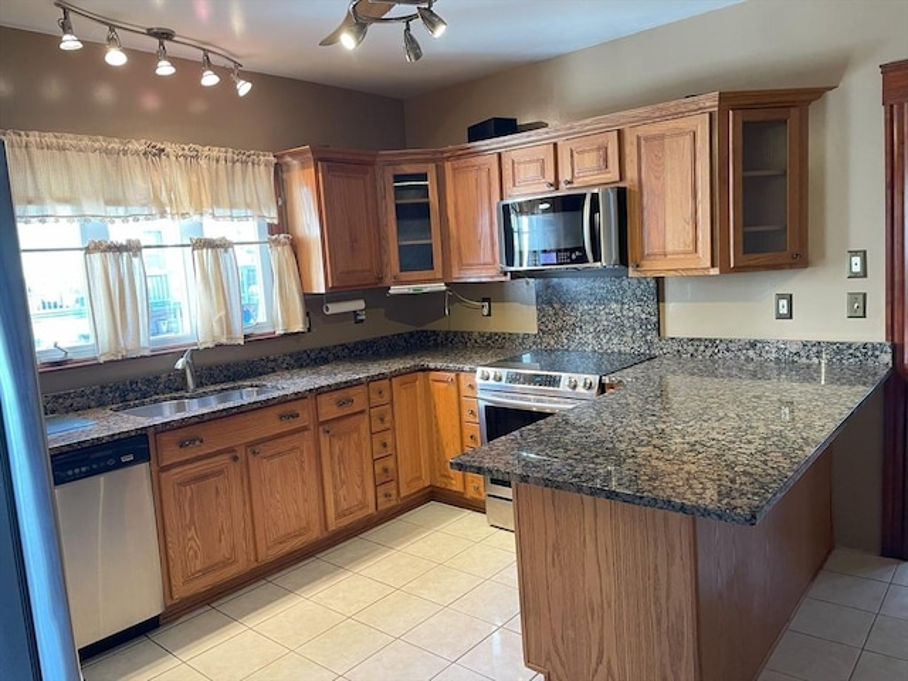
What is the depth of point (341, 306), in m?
4.246
